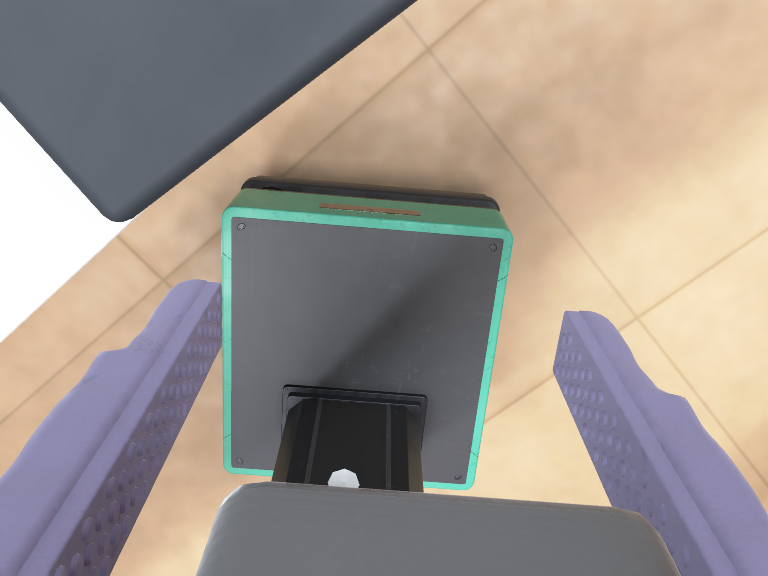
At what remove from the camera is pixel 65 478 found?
0.311ft

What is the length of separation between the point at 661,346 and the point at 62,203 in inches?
44.25

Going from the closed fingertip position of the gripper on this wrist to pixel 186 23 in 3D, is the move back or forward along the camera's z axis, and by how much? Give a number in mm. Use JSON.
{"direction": "forward", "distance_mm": 138}

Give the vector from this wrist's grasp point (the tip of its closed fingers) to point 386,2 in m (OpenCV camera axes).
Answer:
(-0.001, -0.134, 0.134)

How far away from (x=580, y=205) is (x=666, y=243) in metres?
0.169

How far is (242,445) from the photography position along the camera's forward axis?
42.12 inches

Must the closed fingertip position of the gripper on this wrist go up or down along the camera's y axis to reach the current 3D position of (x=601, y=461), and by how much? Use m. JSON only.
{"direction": "down", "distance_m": 0.023}

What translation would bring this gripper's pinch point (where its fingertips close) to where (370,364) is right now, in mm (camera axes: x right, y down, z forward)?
(-21, 102, 846)

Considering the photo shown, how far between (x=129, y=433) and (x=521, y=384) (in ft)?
4.081

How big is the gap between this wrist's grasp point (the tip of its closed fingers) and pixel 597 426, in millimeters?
54

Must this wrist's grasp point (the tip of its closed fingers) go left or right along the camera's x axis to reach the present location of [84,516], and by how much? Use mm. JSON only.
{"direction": "left", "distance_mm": 41}

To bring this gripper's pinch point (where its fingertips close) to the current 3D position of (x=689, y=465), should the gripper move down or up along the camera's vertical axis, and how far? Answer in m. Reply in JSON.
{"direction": "down", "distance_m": 0.018}

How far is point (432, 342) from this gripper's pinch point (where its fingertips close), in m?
0.838

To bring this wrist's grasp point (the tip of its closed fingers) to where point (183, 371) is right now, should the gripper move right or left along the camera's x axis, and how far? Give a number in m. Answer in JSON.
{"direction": "left", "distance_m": 0.040}

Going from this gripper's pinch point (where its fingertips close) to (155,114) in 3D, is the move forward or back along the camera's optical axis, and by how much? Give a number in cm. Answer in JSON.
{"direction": "forward", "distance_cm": 15.3}

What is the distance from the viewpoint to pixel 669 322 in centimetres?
125.3

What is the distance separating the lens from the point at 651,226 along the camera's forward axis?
1.184 meters

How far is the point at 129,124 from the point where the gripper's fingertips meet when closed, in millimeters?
213

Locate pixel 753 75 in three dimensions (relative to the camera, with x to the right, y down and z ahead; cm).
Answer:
(57.8, -33.2, 108.9)

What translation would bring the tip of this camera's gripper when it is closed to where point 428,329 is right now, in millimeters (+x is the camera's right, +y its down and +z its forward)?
(62, 50, 824)
